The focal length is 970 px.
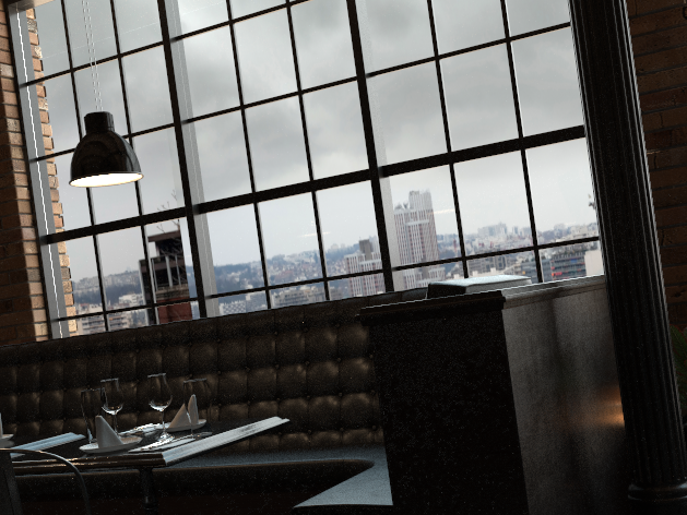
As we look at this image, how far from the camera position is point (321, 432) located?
4.78m

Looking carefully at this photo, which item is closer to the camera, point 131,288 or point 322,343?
point 322,343

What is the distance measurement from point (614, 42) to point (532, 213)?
5.11 feet

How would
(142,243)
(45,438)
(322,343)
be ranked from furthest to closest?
(142,243) > (322,343) > (45,438)

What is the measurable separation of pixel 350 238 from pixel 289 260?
0.40 meters

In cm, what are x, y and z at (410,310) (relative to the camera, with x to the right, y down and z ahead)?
(20, 16, 292)

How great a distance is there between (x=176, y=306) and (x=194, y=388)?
2445 millimetres

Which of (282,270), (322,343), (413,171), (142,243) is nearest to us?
(322,343)

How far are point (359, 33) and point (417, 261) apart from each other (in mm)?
1275

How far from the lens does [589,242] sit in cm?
487

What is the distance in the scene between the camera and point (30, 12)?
645cm

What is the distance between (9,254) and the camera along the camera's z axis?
630 cm

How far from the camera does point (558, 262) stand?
4.94 meters

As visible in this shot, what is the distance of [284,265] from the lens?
5.64 m

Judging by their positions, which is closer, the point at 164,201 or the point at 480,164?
the point at 480,164

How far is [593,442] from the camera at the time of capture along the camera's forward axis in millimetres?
3643

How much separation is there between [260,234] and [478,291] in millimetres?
2723

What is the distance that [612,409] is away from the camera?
4019 millimetres

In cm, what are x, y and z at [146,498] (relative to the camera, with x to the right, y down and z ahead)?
(-77, 94, 372)

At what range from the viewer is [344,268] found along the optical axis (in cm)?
547

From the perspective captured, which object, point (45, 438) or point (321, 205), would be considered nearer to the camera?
point (45, 438)

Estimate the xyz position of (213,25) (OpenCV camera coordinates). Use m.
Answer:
(-0.77, -1.37, 5.81)

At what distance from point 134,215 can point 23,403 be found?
1.34 meters
